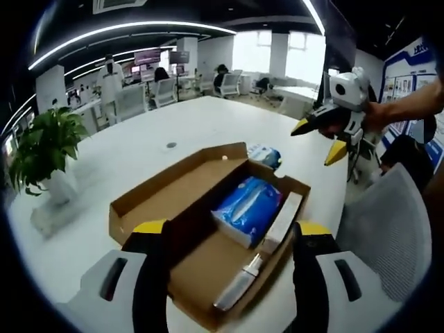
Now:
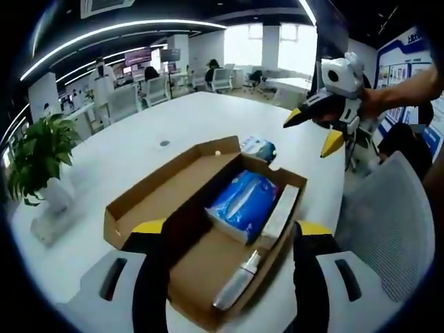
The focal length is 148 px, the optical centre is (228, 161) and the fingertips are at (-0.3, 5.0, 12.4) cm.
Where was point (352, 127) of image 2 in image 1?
[356, 139]
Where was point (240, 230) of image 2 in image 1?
[244, 234]
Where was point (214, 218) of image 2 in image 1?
[220, 221]
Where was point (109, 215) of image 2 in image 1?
[113, 211]
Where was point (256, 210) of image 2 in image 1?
[260, 215]
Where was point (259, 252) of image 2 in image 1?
[261, 255]
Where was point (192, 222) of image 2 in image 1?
[197, 223]
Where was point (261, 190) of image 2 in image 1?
[266, 196]
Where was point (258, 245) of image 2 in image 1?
[260, 249]
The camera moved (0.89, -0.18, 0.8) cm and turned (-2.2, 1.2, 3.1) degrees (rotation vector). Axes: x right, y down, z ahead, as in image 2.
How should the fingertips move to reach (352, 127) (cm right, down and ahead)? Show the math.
In image 1: (356, 139)
Lens distortion: too large to triangulate
Depth ~ 16.6 cm
Right of the camera ~ 19.7 cm
Down from the camera ~ -5.3 cm
Offset = (right, down, depth) - fingertips = (19.7, -5.3, 16.6) - (-0.3, 5.0, 12.4) = (20.0, -10.3, 4.2) cm
Would closing now pinch that exact spot? no
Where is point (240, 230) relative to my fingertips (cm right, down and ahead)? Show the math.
In image 1: (244, 234)
Lens distortion: small
Corrected for the turn = (244, 234) rotated by (2.2, -1.2, -3.1) degrees = (244, 226)
Shift in x = 244 - 240 = 4 px, too small to triangulate
Depth ~ 22.1 cm
Right of the camera ~ 2.0 cm
Down from the camera ~ 11.3 cm
Offset = (right, down, depth) - fingertips = (2.0, 11.3, 22.1) - (-0.3, 5.0, 12.4) = (2.3, 6.3, 9.7) cm
Would closing now pinch that exact spot? no
